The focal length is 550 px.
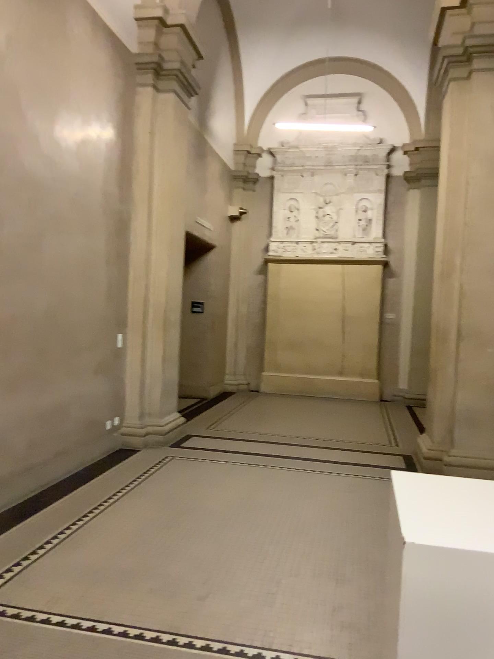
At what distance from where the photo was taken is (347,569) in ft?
10.5

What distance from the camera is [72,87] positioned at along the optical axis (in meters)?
4.81

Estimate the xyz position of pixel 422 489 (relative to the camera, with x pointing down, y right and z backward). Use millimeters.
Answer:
(485, 523, -1643)

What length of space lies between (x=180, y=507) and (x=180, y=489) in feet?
1.33

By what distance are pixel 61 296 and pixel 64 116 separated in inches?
60.6

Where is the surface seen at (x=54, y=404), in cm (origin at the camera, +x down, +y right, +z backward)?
(64, -163, -459)

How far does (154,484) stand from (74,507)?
76 centimetres

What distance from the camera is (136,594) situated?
9.34ft

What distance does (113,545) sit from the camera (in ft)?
11.2

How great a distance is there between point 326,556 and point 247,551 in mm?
493

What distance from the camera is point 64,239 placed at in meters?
4.68

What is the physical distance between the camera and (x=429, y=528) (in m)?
1.35

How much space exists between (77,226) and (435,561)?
4402 millimetres

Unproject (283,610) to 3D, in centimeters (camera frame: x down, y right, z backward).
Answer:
(142, 18, -275)

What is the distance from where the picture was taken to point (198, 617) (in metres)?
2.65

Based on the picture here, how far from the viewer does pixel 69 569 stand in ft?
10.2

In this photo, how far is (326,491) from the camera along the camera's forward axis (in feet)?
15.1
